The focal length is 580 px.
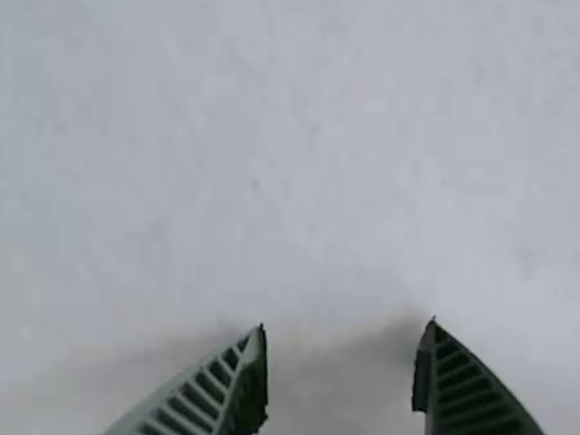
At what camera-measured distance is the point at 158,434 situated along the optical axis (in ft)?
0.284

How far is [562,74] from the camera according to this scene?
0.464 feet

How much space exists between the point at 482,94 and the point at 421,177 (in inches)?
0.97

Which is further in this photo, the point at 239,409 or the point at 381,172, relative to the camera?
the point at 381,172

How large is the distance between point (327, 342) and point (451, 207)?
44 mm

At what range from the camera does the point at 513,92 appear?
141 mm

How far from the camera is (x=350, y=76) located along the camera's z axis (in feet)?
0.462

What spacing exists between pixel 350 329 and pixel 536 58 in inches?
3.11

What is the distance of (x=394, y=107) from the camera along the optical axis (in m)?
0.141

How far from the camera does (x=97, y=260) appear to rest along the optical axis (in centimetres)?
13.9

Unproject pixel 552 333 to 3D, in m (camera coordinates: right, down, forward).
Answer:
(0.064, 0.028, 0.140)

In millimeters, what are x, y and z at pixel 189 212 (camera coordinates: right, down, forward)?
(-24, -1, 139)

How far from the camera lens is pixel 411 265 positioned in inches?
5.50

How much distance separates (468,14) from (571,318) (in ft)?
0.254

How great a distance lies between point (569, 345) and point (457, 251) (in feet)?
0.117

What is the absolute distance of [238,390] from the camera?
0.101 meters

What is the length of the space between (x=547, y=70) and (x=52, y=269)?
0.127 metres

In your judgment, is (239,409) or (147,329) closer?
(239,409)

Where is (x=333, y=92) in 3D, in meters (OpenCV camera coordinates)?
(0.011, -0.030, 0.141)

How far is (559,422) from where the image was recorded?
139 millimetres
